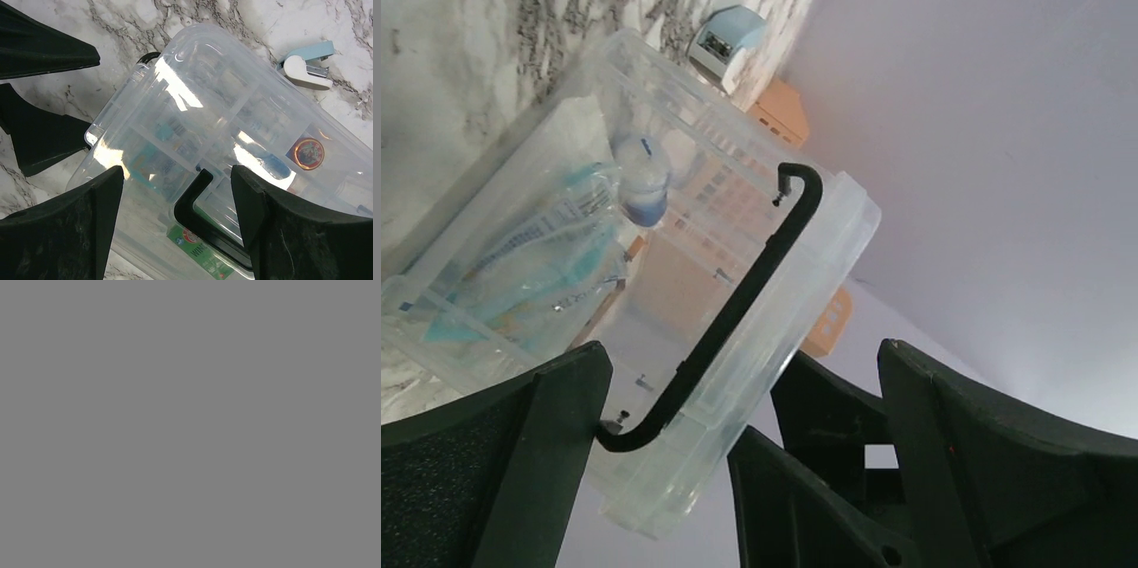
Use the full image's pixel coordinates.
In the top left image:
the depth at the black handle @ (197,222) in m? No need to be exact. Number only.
0.16

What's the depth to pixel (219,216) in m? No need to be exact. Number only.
0.16

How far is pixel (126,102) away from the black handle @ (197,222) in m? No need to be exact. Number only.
0.09

